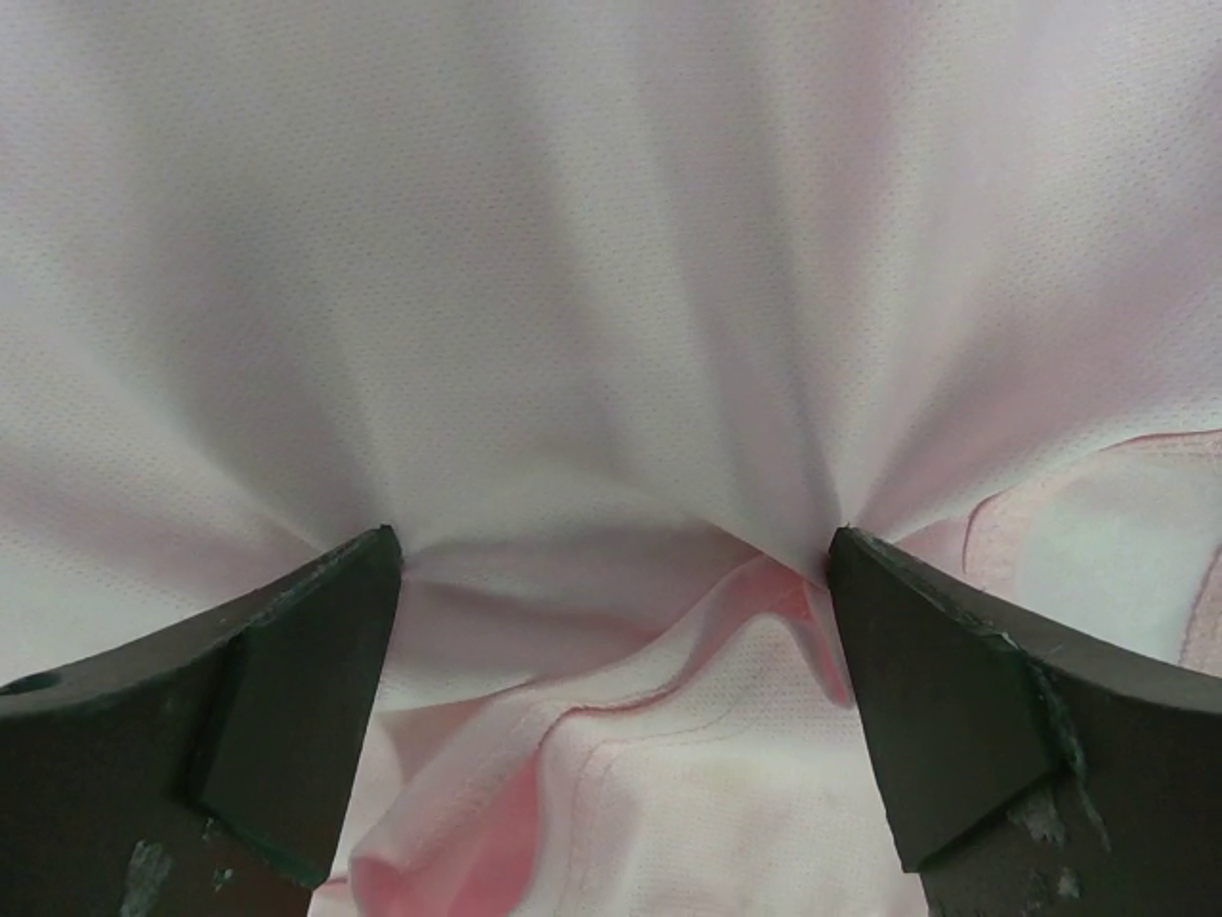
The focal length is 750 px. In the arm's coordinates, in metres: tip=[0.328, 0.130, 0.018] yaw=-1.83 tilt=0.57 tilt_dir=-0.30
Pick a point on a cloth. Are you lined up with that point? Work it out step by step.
Cloth: pixel (611, 251)
Going straight down, the gripper lands at: (606, 493)
Gap right in the picture: about 0.002 m
Gap up in the picture: about 0.053 m
Picture right, in the arm's axes = (cos(yaw), sin(yaw)) = (cos(-1.83), sin(-1.83)) = (-0.256, -0.967)
Picture up, in the arm's axes = (-sin(yaw), cos(yaw)) = (0.967, -0.256)
Move = gap right * picture right + gap up * picture up = 0.002 * (-0.256, -0.967) + 0.053 * (0.967, -0.256) = (0.051, -0.016) m
Target = tip + move = (0.328, 0.130) + (0.051, -0.016) = (0.379, 0.114) m
Distance to move = sqrt(0.051^2 + (-0.016)^2) = 0.053 m
Lined up (within 0.02 m)? 0.053 >= 0.02, so no
